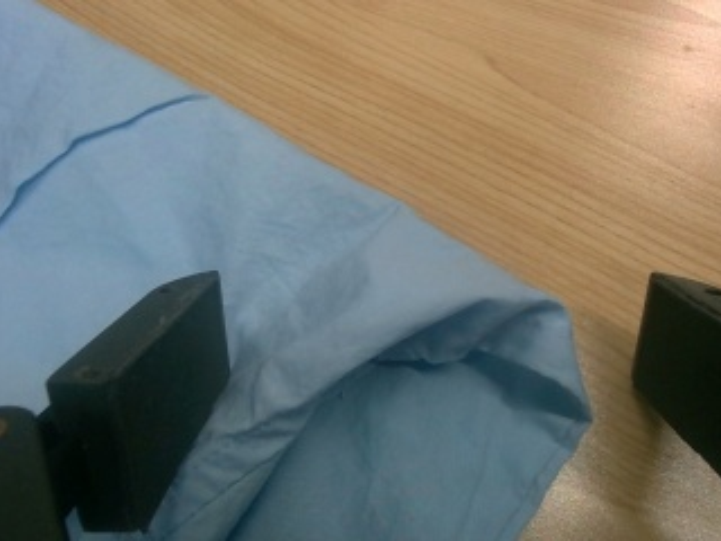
What's the distance to the shirt @ <136, 204> from the camera position? 10.5 centimetres.
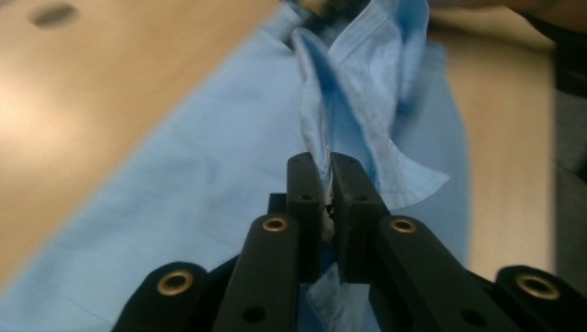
What's the distance to the shirt @ <208, 159> from the camera position? 22.6 centimetres.
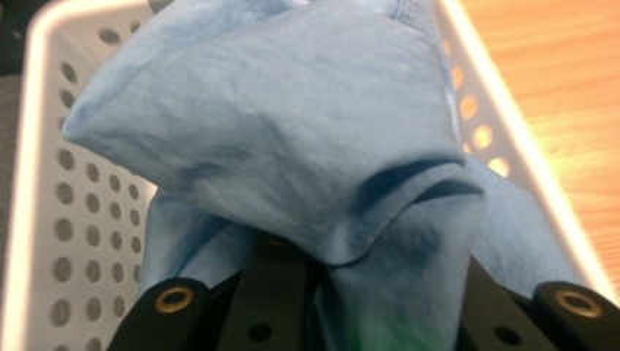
What's the distance to the light blue cloth @ <293, 138> from the camera position? 6.5 centimetres.
